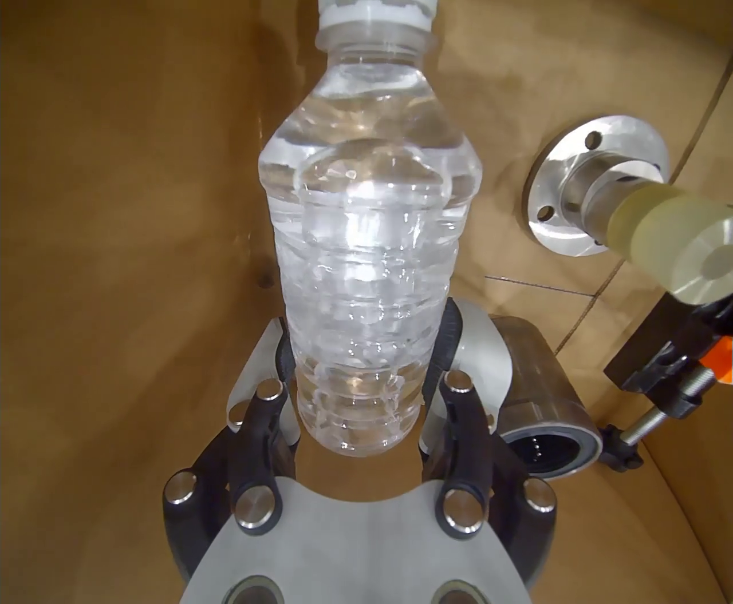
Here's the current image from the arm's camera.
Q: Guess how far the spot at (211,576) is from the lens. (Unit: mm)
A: 51 millimetres
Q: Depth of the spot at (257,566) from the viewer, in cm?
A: 5.2 centimetres
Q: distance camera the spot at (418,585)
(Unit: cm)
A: 5.0 centimetres
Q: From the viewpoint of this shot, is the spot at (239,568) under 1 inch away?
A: no
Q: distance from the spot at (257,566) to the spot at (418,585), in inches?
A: 1.2 inches
